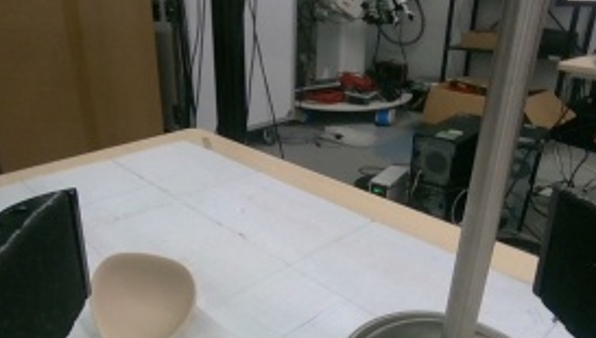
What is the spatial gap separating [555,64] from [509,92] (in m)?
3.35

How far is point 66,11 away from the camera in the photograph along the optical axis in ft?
5.83

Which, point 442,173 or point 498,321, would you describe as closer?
point 498,321

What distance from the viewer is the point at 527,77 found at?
231mm

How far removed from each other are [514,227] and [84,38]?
1.83 meters

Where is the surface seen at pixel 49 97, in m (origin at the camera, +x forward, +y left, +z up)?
(1.793, 0.975, 0.283)

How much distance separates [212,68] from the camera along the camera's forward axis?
168.8 centimetres

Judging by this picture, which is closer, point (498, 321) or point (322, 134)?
point (498, 321)

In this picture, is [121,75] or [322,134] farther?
[322,134]

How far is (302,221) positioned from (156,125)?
1842 millimetres

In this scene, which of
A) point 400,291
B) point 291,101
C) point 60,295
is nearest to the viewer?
point 60,295

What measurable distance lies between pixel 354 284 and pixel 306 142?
8.077 feet

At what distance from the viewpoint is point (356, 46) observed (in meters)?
3.37

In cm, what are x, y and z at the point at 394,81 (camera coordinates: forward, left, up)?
(346.9, -67.6, 61.8)

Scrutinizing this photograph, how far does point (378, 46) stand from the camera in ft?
12.50

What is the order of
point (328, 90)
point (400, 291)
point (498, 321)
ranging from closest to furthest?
point (498, 321)
point (400, 291)
point (328, 90)

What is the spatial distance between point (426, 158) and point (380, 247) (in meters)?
1.47

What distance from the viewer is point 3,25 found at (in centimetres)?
160.8

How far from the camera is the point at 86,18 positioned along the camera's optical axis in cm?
184.2

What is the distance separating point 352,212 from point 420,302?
168 mm

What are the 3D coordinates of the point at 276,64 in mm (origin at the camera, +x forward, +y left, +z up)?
(2767, 131, 603)

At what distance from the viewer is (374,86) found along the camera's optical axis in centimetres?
333.1

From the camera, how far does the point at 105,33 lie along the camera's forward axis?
6.303 ft
